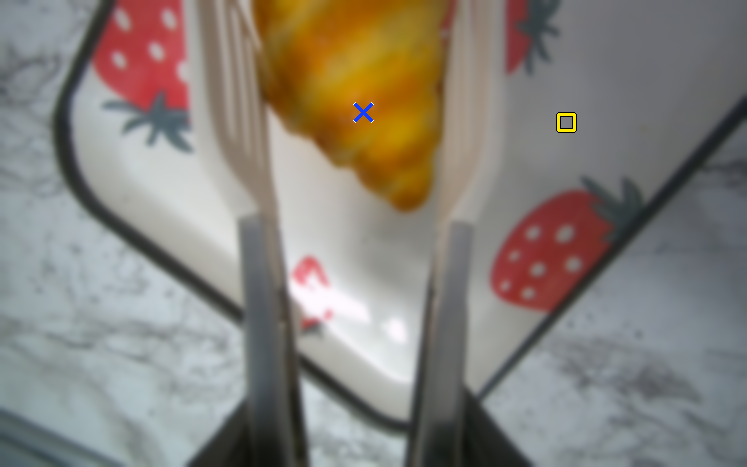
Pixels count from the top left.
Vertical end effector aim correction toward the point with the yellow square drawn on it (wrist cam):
up
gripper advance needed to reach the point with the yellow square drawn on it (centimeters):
8.0
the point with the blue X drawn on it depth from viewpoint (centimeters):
8.4
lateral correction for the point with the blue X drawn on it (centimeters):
0.5 to the left
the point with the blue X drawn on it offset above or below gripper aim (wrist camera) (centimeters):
8.1 up
